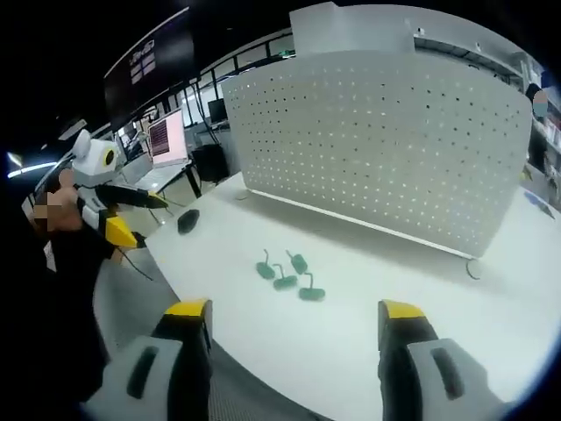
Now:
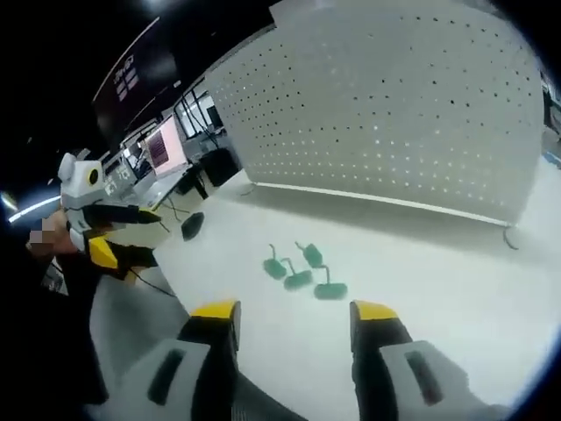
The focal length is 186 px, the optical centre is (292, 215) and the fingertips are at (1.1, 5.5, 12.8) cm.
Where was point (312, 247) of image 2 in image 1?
[299, 257]
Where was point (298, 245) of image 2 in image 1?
[288, 253]
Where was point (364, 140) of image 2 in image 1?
[356, 172]
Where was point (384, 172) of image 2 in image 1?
[368, 201]
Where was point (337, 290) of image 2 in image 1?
[317, 294]
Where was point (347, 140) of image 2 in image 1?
[341, 170]
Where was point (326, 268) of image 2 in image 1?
[311, 275]
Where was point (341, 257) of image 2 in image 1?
[324, 268]
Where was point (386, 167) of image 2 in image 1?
[370, 197]
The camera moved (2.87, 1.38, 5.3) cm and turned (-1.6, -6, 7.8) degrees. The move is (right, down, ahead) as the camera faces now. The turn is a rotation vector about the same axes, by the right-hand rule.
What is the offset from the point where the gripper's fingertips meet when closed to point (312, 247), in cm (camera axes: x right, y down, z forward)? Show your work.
Match in image 1: (299, 257)
Lens distortion: small
Without the rotation = (299, 257) rotated by (1.6, 6, -7.8) degrees = (324, 249)
Shift in x = 324 - 312 = 12 px
Pixels from centre = 324 - 292 = 32 px
Depth = (focal length * move right - pixels from centre * move ahead) / shift = (186 * 2.87 - 32 * 5.3) / 12 = (533.82 - 169.6) / 12 = 364.22 / 12 = 30.4 cm
Right of the camera ≈ 3.3 cm
Down from the camera ≈ 5.4 cm
Offset = (right, down, depth) - fingertips = (3.3, 5.4, 30.4) - (1.1, 5.5, 12.8) = (2.2, -0.1, 17.6) cm
Between the fingers? no
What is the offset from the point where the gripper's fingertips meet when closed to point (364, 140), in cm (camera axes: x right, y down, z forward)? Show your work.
Match in image 1: (356, 172)
Lens distortion: too large to triangulate
Depth by eye ≈ 28.2 cm
Right of the camera ≈ 12.2 cm
Down from the camera ≈ -12.7 cm
Offset = (right, down, depth) - fingertips = (12.2, -12.7, 28.2) - (1.1, 5.5, 12.8) = (11.1, -18.2, 15.4) cm
Between the fingers? no
